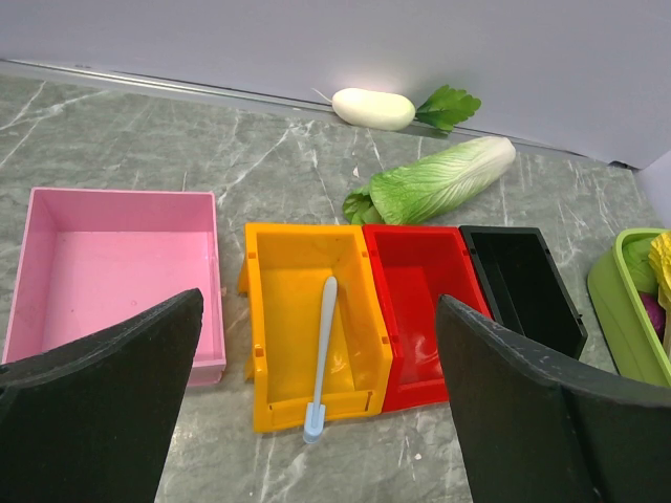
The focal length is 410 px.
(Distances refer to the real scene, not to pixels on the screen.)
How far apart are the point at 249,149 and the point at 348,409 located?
0.342 m

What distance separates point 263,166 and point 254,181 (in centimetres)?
3.0

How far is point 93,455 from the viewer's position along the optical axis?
0.084m

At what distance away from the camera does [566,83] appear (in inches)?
25.13

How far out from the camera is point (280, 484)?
0.357m

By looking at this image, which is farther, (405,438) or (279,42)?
(279,42)

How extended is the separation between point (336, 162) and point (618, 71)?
46.6 centimetres

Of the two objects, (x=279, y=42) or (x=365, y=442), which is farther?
(x=279, y=42)

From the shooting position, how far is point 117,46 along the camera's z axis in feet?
1.683

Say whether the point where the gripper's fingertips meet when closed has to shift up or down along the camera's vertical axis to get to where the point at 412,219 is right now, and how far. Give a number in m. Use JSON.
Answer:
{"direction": "up", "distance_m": 0.058}

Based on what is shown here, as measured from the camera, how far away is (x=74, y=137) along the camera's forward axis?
46.1 centimetres

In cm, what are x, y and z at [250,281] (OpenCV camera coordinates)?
(-7.3, 2.4, 35.8)

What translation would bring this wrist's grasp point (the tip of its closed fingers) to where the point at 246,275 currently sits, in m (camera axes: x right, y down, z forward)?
(-0.079, 0.003, 0.253)

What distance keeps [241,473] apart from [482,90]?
24.30 inches

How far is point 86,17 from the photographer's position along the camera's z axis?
0.475 meters

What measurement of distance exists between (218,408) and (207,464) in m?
0.047

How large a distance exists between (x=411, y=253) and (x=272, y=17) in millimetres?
337

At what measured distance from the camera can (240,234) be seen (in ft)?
1.531

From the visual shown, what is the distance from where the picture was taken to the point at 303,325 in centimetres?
43.2

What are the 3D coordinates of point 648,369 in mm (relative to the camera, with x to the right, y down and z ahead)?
(375, 138, 485)

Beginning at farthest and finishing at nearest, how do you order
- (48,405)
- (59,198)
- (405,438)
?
(405,438)
(59,198)
(48,405)

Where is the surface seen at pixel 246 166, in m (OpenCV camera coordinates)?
(-0.110, -0.111, 0.516)

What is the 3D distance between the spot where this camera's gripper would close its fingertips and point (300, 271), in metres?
0.313

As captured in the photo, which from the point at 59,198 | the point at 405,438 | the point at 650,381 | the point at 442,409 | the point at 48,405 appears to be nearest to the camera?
the point at 48,405

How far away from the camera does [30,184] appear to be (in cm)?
41.9

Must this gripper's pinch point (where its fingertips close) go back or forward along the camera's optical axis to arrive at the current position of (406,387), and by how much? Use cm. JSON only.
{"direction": "forward", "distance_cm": 23.9}

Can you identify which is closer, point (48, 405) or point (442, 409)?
point (48, 405)
